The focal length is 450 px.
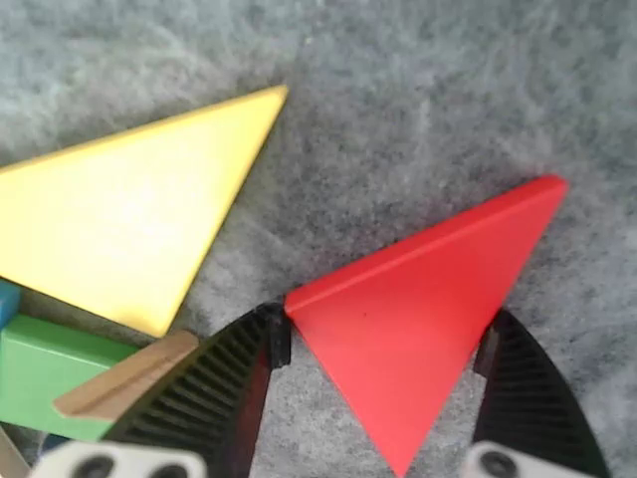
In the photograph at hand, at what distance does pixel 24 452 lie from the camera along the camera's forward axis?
145mm

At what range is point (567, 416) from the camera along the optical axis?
0.08m

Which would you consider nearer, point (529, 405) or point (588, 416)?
point (529, 405)

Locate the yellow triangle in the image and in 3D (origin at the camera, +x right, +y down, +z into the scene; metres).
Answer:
(128, 218), at (-0.041, -0.003, 0.101)

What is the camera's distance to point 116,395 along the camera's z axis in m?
0.10

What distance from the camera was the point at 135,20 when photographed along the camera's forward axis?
0.09 meters

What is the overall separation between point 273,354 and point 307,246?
0.03 metres

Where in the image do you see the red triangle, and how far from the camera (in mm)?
(428, 310), 111 mm

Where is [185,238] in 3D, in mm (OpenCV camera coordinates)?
(-29, 1, 102)

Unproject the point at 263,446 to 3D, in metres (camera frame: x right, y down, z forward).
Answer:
(-0.016, 0.069, 0.147)

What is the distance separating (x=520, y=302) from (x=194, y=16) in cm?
10.3

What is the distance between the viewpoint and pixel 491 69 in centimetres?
9.4

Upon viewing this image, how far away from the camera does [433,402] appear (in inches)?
5.09

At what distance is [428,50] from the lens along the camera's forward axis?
9.2cm

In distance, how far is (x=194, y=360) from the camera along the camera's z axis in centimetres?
9.5

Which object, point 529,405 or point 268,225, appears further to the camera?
point 268,225

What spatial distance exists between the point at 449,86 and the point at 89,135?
80mm

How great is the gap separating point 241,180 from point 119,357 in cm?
6.2

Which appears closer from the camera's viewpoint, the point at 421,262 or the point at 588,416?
the point at 421,262
